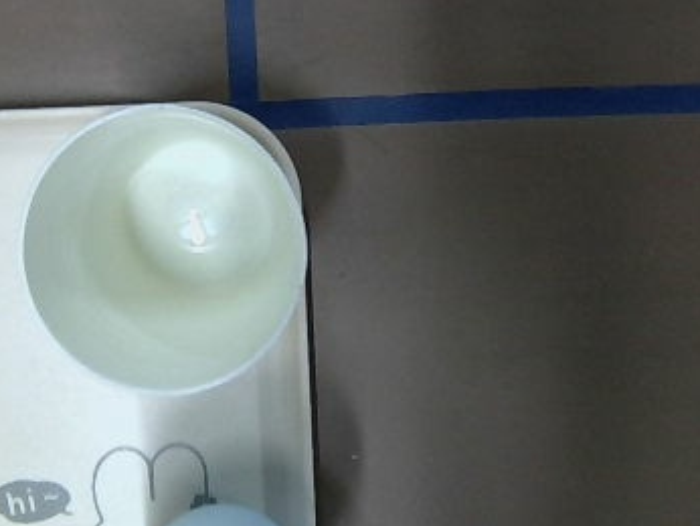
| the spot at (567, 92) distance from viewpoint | 27.0 cm. |
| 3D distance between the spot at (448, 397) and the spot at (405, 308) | 3.0 cm. |
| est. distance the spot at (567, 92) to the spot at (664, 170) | 3.6 cm. |
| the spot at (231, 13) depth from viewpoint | 26.2 cm. |
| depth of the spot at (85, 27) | 26.1 cm. |
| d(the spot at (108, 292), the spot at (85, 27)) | 7.6 cm. |
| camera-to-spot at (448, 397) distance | 28.1 cm. |
